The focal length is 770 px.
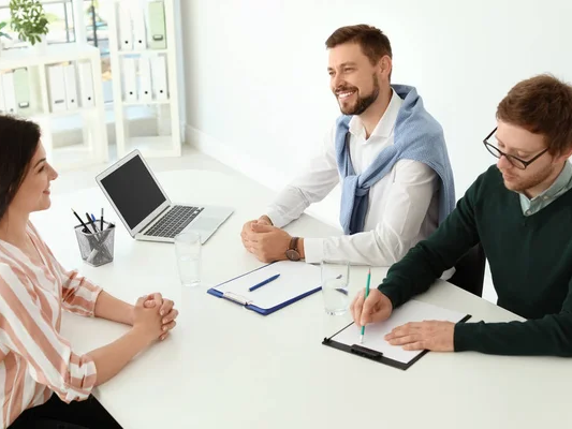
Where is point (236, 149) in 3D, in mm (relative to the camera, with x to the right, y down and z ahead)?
(-336, -443, 5255)

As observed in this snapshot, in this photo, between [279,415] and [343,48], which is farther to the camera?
[343,48]

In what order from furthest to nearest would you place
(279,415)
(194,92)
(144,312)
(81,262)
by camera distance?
(194,92) → (81,262) → (144,312) → (279,415)

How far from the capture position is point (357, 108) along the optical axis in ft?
8.37

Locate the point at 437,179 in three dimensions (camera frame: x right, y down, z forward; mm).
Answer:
(468, -108, 2390)

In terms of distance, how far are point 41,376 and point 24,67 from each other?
368cm

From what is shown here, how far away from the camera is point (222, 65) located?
5216mm

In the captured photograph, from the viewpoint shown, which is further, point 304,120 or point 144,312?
point 304,120

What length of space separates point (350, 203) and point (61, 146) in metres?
3.47

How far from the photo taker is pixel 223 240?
2.37 m

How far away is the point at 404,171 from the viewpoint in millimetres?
2358

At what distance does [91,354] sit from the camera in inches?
64.8

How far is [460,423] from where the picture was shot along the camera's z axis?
58.4 inches

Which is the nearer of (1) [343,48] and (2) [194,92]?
(1) [343,48]

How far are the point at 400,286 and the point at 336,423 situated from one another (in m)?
0.54

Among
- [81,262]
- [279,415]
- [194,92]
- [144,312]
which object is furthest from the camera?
[194,92]

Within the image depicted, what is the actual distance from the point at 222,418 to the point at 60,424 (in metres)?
0.44

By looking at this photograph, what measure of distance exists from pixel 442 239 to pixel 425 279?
0.51 ft

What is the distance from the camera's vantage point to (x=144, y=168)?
254cm

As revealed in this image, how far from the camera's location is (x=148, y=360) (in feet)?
5.63

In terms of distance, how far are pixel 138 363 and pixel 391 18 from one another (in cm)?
244

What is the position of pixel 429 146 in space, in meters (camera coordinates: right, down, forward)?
(0.44, -0.21, 2.36)

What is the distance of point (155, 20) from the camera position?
517 centimetres
